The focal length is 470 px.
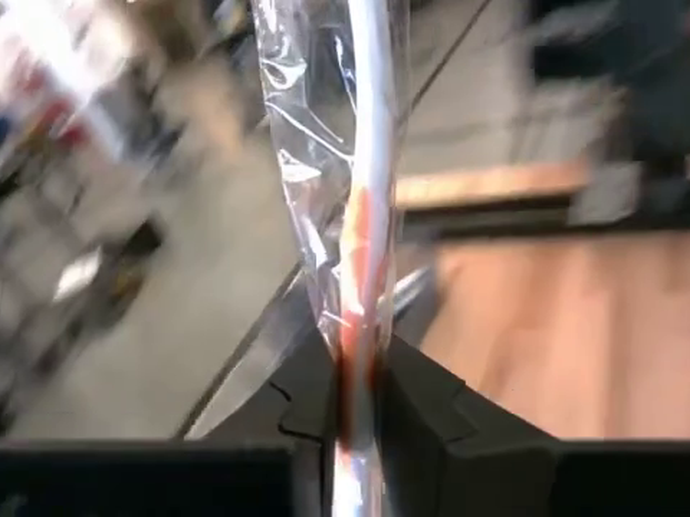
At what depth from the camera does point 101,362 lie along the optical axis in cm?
240.9

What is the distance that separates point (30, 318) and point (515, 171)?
327.2 cm

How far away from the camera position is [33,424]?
7.165 ft

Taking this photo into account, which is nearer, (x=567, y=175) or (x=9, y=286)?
(x=567, y=175)

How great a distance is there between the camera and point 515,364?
459 millimetres

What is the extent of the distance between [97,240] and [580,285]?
137.34 inches

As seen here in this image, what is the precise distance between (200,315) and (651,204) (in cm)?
221.3

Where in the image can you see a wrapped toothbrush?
(361, 216)

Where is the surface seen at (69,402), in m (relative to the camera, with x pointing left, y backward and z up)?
(1.385, -2.216, -0.727)

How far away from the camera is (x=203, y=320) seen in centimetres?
236.3

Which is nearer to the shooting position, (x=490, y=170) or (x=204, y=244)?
(x=490, y=170)

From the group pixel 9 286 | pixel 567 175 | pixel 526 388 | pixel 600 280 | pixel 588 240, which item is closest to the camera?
pixel 526 388

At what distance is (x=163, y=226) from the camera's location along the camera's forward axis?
11.948 feet

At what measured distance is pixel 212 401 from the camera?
1.84 metres

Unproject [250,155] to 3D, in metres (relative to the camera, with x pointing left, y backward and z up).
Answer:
(0.860, -4.167, 0.929)

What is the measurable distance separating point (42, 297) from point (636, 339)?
11.523 ft

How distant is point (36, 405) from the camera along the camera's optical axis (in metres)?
2.30

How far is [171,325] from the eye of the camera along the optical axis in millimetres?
2441
